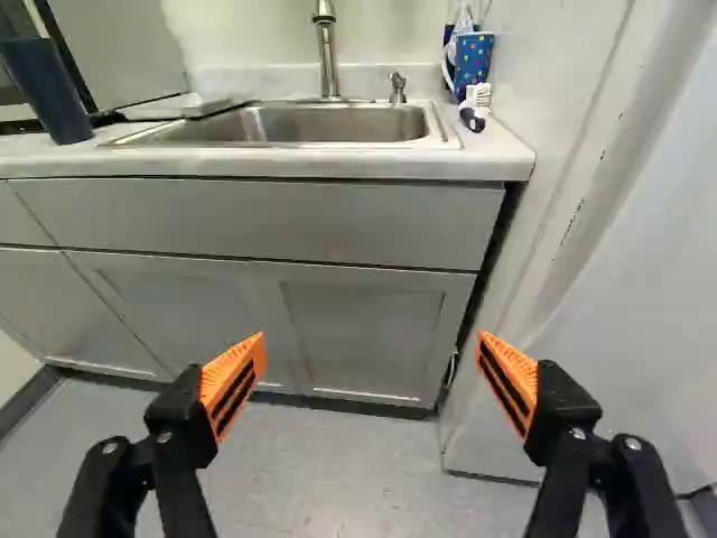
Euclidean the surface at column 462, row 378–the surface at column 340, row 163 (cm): 54
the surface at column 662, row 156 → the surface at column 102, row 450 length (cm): 39
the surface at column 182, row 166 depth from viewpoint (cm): 43
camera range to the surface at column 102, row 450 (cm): 10
